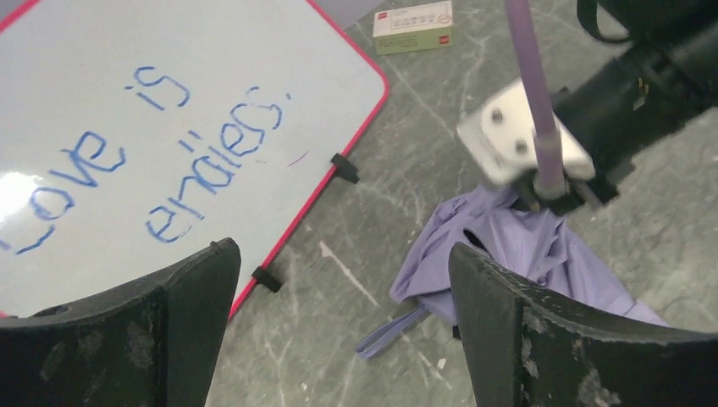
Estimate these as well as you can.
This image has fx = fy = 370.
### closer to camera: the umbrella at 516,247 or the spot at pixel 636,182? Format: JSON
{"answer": "umbrella at 516,247"}

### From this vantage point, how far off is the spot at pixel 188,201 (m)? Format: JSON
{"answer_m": 0.35}

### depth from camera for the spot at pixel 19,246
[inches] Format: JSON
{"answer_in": 12}

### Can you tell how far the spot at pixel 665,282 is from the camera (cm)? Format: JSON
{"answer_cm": 31}

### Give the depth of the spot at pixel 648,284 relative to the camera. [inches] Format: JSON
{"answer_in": 12}

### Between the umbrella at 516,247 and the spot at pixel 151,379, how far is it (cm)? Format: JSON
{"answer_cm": 26}

